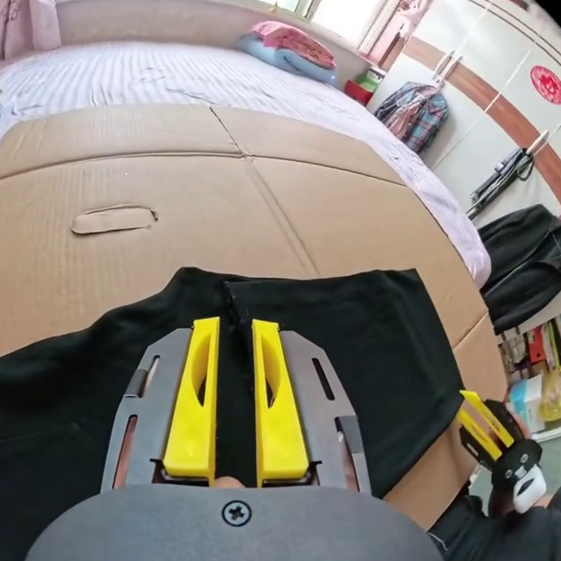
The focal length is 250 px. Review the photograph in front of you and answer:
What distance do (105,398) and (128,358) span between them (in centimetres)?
5.8

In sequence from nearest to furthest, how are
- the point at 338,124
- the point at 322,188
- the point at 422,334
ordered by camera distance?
the point at 422,334 < the point at 322,188 < the point at 338,124

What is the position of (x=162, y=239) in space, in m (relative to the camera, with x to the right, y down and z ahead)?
(-0.191, -0.073, 0.378)

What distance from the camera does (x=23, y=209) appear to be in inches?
11.26

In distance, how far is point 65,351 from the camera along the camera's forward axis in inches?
8.34

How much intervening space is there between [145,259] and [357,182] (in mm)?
757

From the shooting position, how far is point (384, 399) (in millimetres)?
399

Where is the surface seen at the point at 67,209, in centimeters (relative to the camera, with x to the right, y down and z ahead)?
(-36.9, -14.9, 32.8)

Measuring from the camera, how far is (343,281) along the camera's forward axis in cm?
49.7

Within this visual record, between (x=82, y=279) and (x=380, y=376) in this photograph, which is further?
(x=380, y=376)

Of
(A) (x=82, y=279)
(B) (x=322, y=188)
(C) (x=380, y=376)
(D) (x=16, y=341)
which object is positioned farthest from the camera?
(B) (x=322, y=188)

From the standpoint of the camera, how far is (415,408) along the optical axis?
41.8cm

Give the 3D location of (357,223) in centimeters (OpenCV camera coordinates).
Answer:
(21.3, -16.0, 67.3)

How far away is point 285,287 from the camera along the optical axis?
420 millimetres

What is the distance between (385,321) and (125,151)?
68.6 cm

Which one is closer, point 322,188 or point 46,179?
point 46,179

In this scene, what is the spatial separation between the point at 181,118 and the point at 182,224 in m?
0.466

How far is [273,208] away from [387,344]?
1.209ft

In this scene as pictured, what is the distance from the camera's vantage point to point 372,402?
384mm

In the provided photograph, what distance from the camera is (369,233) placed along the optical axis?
2.216 feet

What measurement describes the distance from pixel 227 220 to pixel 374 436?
1.526 feet

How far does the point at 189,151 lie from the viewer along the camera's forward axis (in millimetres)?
546

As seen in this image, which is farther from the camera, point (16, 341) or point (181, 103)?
point (181, 103)
